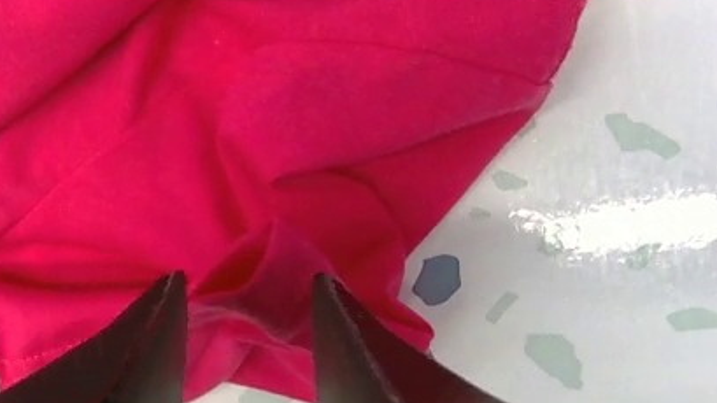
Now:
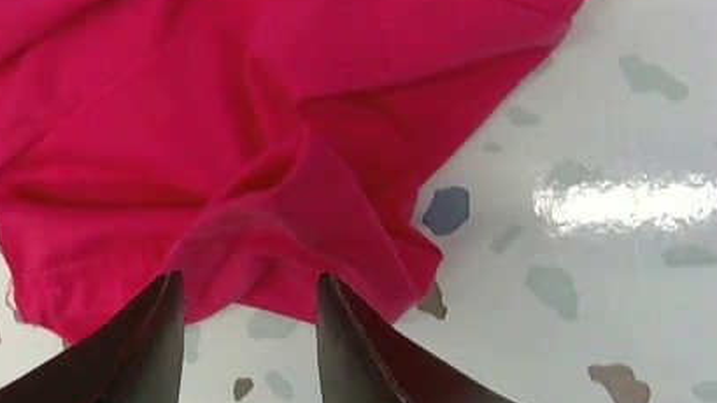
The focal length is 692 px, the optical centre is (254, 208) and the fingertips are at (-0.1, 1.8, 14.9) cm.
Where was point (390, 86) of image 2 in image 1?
[368, 158]
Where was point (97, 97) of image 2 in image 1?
[73, 176]
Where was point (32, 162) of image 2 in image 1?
[12, 243]
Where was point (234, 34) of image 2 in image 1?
[206, 108]
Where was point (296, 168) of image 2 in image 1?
[275, 245]
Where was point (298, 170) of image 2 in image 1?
[279, 247]
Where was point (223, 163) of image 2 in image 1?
[203, 240]
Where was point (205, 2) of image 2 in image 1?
[176, 77]
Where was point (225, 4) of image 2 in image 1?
[196, 78]
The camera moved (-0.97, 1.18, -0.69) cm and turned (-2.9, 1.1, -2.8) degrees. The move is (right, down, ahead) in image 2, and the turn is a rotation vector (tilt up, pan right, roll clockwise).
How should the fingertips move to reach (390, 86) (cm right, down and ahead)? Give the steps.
Same point in image 1: (368, 158)
Lens distortion: small
Without the rotation = (368, 158) rotated by (2.9, -1.1, 2.8) degrees = (358, 128)
Shift in y = 128 - 86 = 42 px
Pixels from centre = 128 - 208 = -80 px
Depth = (focal length * move down - pixels from centre * move ahead) / shift = (692 * 1.18 - (-80) * (-0.69)) / 42 = (816.56 - 55.2) / 42 = 761.36 / 42 = 18.1 cm
Right of the camera = (x - centre x) * depth / focal length = (390 - 254) * 18.1 / 692 = 3.6 cm
Down from the camera = (y - centre y) * depth / focal length = (86 - 208) * 18.1 / 692 = -3.2 cm
Offset = (right, down, depth) - fingertips = (3.6, -3.2, 18.1) - (-0.1, 1.8, 14.9) = (3.7, -5.0, 3.2) cm
If I closed now, would that point be between the fingertips? no
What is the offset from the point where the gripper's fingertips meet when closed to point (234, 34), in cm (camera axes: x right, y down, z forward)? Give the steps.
Same point in image 1: (206, 108)
Lens distortion: small
Without the rotation = (206, 108) rotated by (2.9, -1.1, 2.8) degrees = (198, 69)
Shift in x = 198 - 234 = -36 px
Pixels from centre = 198 - 254 = -56 px
Depth = (focal length * move right - pixels from centre * move ahead) / shift = (692 * (-0.97) - (-56) * (-0.69)) / (-36) = (-671.24 - 38.64) / (-36) = -709.88 / (-36) = 19.7 cm
Right of the camera = (x - centre x) * depth / focal length = (234 - 254) * 19.7 / 692 = -0.6 cm
Down from the camera = (y - centre y) * depth / focal length = (34 - 208) * 19.7 / 692 = -5.0 cm
Offset = (right, down, depth) - fingertips = (-0.6, -5.0, 19.7) - (-0.1, 1.8, 14.9) = (-0.5, -6.8, 4.8) cm
If I closed now, would that point be between the fingertips? no
